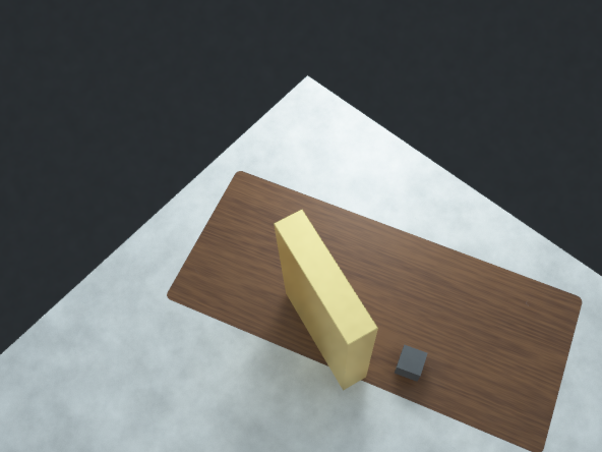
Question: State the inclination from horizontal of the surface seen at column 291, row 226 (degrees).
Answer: 0

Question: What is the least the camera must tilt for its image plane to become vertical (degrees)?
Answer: 63

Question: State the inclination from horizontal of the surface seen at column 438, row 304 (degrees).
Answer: 0

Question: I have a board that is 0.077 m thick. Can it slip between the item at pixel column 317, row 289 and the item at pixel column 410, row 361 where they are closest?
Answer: no

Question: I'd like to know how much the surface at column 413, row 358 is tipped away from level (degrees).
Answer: 0

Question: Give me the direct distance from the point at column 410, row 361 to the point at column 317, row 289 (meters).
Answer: 0.223

